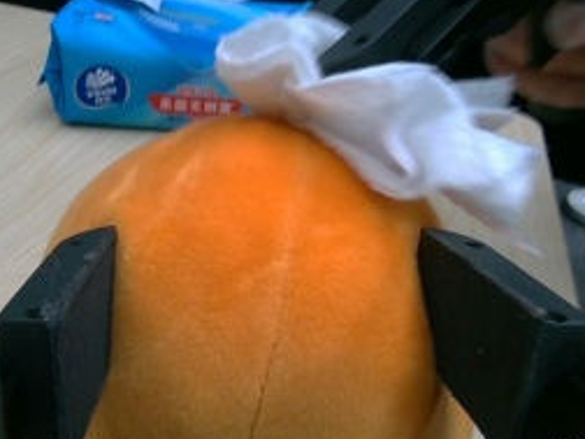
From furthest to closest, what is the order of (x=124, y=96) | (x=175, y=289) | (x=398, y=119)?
(x=124, y=96) > (x=398, y=119) > (x=175, y=289)

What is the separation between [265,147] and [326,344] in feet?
0.12

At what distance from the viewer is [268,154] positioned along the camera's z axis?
0.309 feet

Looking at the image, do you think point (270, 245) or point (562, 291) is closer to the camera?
point (270, 245)

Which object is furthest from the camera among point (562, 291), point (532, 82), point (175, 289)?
point (562, 291)

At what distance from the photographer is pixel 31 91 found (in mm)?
363

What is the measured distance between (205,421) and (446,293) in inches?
1.81

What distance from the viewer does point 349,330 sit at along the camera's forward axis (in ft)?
0.28

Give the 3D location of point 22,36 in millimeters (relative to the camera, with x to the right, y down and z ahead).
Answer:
(-256, -175, 449)

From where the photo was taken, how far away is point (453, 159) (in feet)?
0.35

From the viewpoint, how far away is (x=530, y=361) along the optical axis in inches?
2.84

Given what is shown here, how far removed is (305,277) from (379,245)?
0.02 metres

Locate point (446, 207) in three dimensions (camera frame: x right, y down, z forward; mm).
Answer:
(90, -7, 316)

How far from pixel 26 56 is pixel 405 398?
445 mm

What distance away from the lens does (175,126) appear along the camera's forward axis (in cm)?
33.2

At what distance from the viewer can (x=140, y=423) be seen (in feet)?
0.26

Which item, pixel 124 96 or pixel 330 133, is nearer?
pixel 330 133

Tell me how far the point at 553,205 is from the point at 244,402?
0.31 meters

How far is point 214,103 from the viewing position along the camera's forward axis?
12.80 inches

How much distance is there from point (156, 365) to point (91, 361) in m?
0.01

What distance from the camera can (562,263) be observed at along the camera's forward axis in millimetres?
292

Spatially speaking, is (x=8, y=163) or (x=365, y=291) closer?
(x=365, y=291)

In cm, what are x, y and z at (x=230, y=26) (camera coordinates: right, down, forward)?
(-4.3, -13.3, 34.6)
